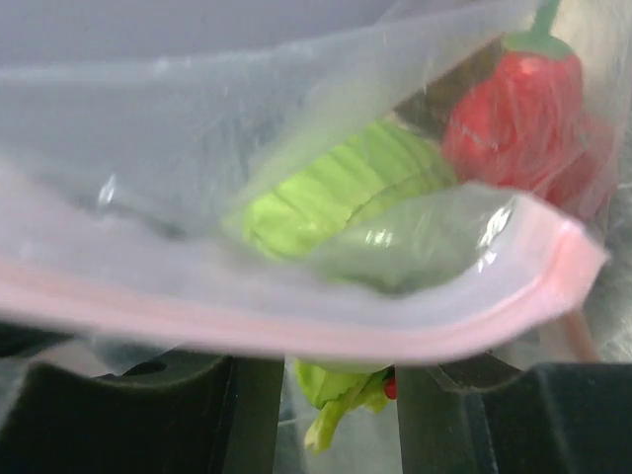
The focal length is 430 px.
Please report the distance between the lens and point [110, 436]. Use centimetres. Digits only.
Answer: 4.7
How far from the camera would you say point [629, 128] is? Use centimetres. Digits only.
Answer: 22.9
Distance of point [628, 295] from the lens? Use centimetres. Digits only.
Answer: 20.5
